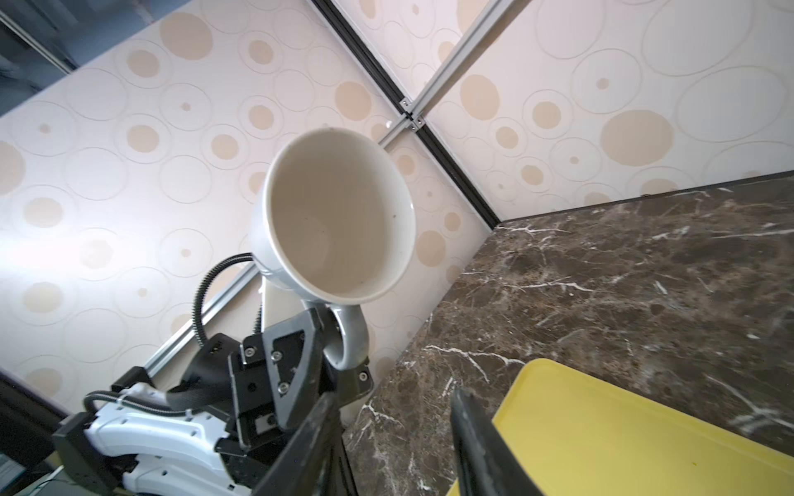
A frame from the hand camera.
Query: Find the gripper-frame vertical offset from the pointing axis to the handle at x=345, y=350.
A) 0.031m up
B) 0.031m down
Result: B)
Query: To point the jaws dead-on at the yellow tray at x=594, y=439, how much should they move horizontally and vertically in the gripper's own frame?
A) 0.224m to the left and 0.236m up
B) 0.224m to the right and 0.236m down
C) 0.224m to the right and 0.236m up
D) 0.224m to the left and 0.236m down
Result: B)
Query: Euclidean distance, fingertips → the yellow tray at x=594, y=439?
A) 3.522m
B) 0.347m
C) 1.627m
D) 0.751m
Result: B)
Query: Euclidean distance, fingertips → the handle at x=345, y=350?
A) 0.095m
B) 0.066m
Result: B)
